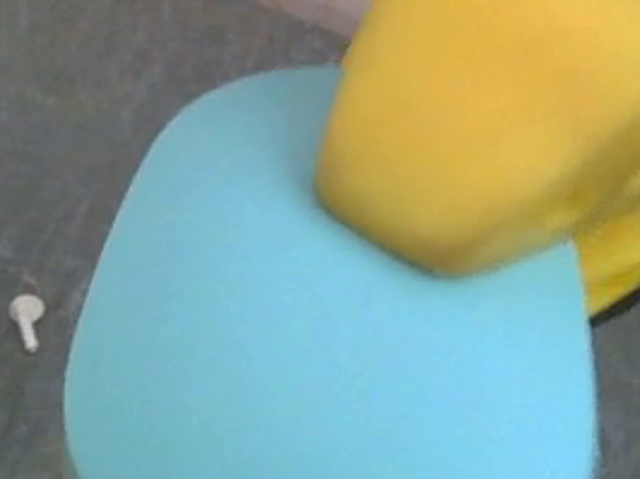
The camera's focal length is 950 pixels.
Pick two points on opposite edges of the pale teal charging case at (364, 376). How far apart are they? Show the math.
Real size ≈ 3.8 cm
Edges: (68, 376), (593, 376)
Size in pixels = 593 − 68 = 525 px
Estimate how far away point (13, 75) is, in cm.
67.1
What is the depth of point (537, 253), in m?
0.08
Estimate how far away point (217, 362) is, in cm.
6.6
